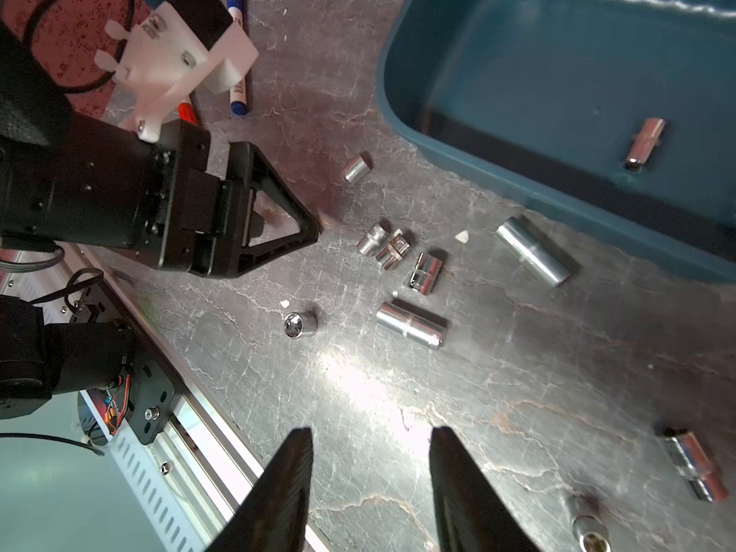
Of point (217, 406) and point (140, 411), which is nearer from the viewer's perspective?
point (217, 406)

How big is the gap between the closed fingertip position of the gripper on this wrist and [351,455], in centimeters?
16.3

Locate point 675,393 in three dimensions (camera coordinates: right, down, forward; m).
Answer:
(0.169, 0.060, 0.173)

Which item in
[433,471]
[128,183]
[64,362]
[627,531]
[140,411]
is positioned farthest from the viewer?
[140,411]

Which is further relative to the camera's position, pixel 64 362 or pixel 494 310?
pixel 64 362

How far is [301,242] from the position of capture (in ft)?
0.71

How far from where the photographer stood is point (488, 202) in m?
0.22

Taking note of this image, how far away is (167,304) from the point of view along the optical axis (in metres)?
0.33

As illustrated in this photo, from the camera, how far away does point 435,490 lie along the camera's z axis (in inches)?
3.69

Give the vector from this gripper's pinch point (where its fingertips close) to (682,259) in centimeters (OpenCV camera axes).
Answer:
(12.6, -5.5, 2.9)

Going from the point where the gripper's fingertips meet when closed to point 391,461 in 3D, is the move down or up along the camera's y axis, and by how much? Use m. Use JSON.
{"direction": "down", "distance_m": 0.075}

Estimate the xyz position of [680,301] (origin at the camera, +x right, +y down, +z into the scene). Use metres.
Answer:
(0.175, 0.013, 0.176)

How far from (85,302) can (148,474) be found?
20.8 centimetres

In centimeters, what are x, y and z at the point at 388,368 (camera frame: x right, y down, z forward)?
(1.6, 6.4, 23.4)

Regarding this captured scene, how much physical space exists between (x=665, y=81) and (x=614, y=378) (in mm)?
168

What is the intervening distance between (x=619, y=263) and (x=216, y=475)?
1.158 ft

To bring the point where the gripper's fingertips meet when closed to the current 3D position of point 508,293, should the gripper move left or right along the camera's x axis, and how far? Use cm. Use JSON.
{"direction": "right", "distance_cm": 9.5}

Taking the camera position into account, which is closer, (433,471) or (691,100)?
(433,471)

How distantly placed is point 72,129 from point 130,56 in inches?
2.31

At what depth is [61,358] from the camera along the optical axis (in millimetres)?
278

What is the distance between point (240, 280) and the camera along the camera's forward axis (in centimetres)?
29.9

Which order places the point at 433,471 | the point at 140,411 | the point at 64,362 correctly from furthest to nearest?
the point at 140,411 → the point at 64,362 → the point at 433,471

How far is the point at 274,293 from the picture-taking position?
0.924 ft

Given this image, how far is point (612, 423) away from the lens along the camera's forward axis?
0.18 metres

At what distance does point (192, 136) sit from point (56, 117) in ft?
0.15

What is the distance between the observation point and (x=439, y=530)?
0.307ft

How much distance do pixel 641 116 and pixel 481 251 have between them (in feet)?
0.39
